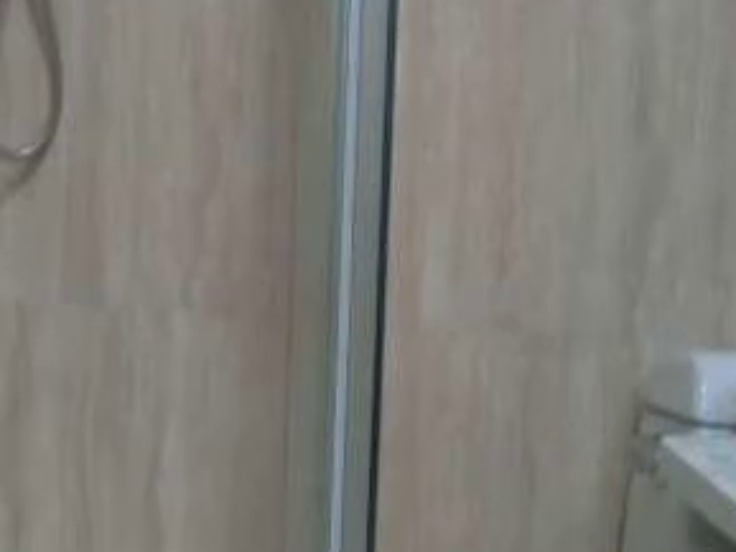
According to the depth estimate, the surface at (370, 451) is 0.77 m from the camera.
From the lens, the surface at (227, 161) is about 1.13 m away.
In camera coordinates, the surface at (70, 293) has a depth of 1.09 m.
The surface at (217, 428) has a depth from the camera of 1.12 m.
